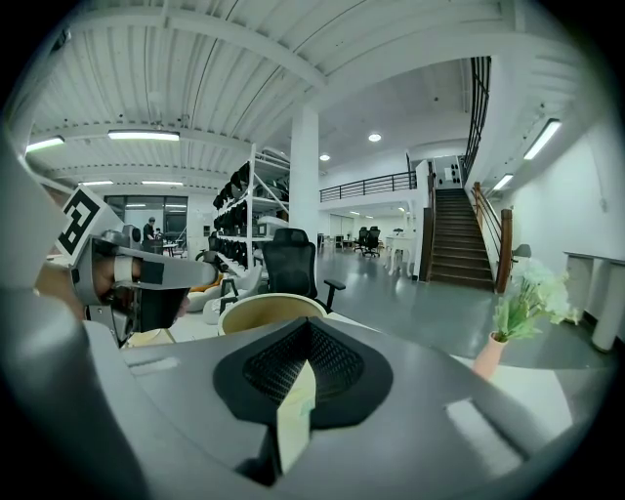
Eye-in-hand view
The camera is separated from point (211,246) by three hundred thirty-one centimetres.
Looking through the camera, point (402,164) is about four hundred eighty-eight centimetres away.
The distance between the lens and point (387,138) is four hundred forty centimetres.
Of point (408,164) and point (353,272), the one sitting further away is point (408,164).
